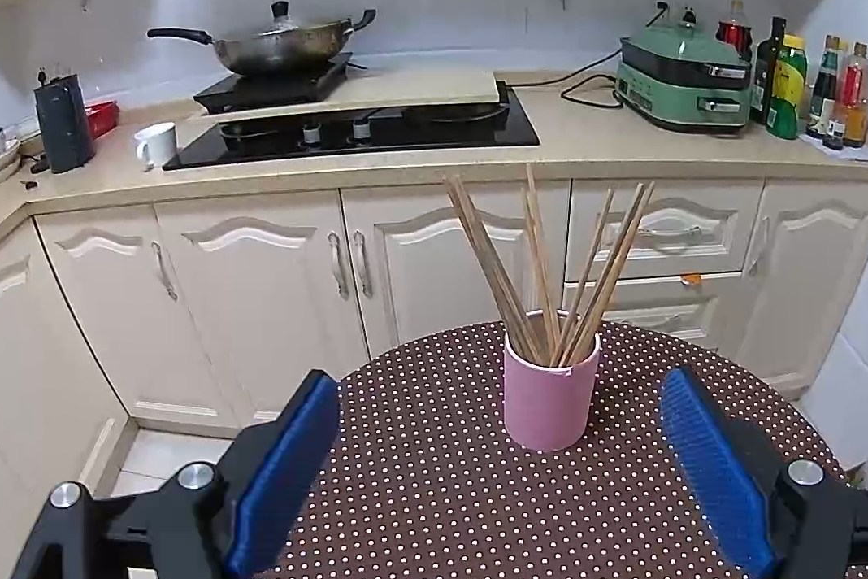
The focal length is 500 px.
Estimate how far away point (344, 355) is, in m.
1.026
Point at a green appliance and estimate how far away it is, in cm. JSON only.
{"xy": [689, 85], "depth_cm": 92.5}
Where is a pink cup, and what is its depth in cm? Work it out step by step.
Location: (551, 400)
Edge pixels: (503, 393), (591, 393)
Size in the image = 591 - 503 = 88 px
Physical size: about 7.6 cm
Distance from the camera = focal length * physical size / size in the image = 500 * 7.6 / 88 = 43.2 cm
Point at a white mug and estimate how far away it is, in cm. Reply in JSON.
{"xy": [158, 144], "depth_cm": 83.6}
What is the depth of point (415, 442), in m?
0.442
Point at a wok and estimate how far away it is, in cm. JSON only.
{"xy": [279, 45], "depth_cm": 87.2}
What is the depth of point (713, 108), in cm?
91.9
